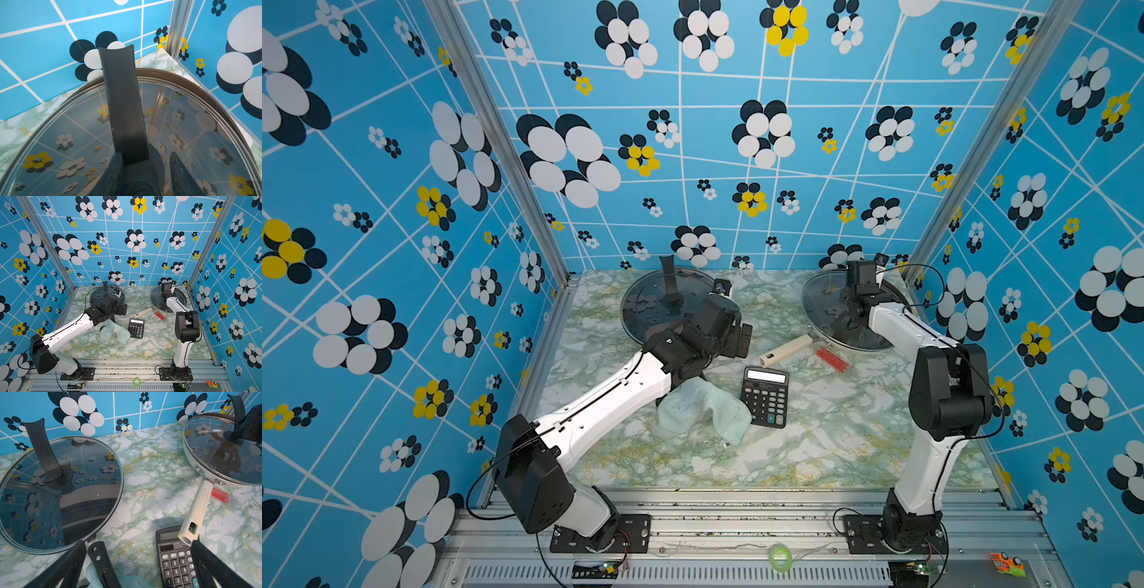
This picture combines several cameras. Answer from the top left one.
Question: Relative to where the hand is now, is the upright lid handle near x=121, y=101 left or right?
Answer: left

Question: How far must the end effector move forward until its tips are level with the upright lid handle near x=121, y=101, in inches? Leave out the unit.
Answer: 1.0

